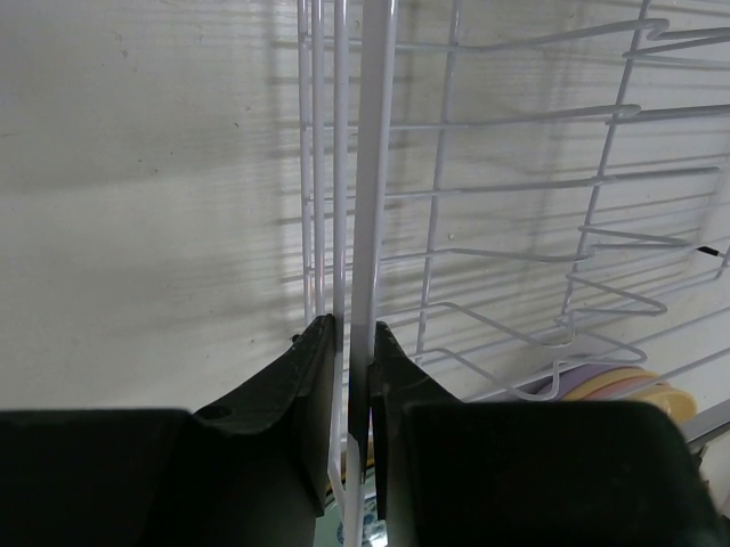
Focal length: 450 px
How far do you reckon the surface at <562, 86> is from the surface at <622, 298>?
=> ~0.199 m
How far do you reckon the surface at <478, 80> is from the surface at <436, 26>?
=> ~0.035 m
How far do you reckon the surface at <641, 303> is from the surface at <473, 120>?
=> ~0.266 m
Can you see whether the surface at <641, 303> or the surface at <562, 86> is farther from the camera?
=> The surface at <641, 303>
